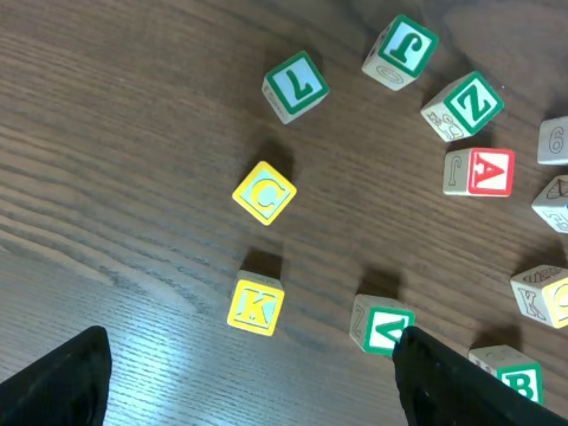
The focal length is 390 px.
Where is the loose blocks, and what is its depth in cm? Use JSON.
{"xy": [265, 195], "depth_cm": 23.7}
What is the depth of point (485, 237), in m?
0.276
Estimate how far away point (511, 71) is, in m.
0.271
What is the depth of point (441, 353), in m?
0.077
